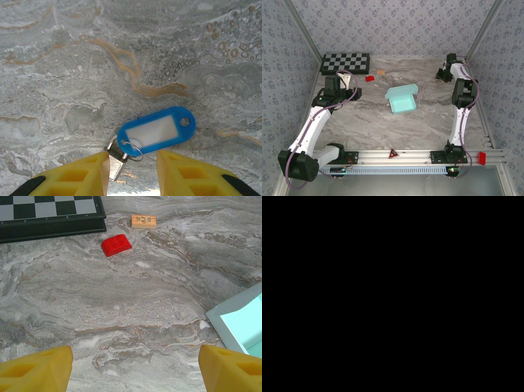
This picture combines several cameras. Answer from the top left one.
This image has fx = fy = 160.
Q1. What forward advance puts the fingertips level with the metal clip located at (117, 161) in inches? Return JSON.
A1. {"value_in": 0.4}

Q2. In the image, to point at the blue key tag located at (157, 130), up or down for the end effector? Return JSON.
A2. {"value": "up"}

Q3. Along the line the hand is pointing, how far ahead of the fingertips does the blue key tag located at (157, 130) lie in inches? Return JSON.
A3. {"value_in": 0.4}

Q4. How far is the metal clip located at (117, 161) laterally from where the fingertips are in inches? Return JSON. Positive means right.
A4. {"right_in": -0.4}

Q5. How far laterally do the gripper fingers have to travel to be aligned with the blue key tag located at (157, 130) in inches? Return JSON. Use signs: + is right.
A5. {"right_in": 0.6}

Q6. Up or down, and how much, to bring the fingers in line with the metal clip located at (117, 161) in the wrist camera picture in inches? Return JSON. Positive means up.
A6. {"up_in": -0.5}

